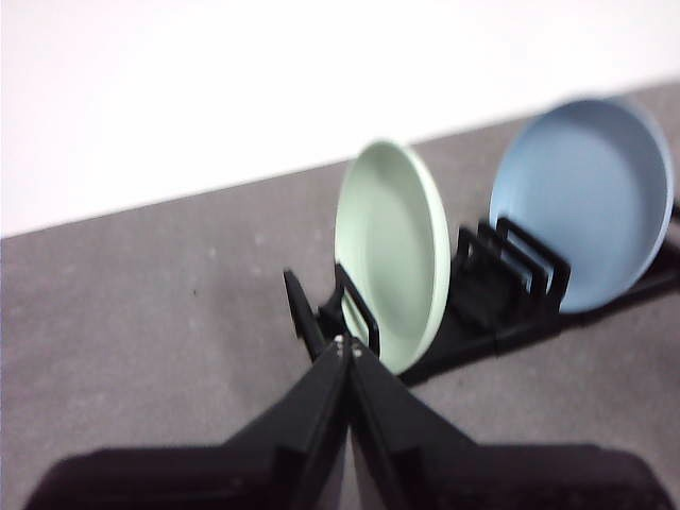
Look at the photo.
camera-to-blue plate at 584,196 distance - 472mm.
depth of the point at 119,72 - 671mm.
spatial distance the blue plate at 584,196 to the green plate at 392,256 - 201mm.
nearer of the point at 461,371 and the point at 90,89 - The point at 461,371.
